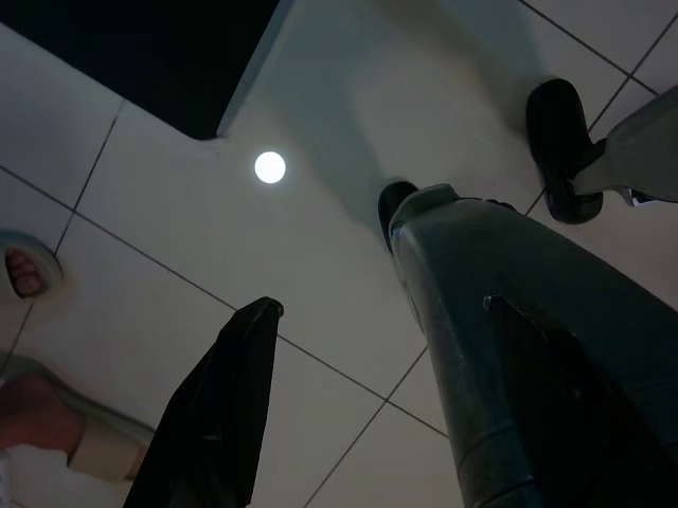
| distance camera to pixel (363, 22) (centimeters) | 52.7 |
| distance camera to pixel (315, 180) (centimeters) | 59.0 |
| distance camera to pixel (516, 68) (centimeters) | 54.3 |
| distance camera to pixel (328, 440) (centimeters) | 70.9 |
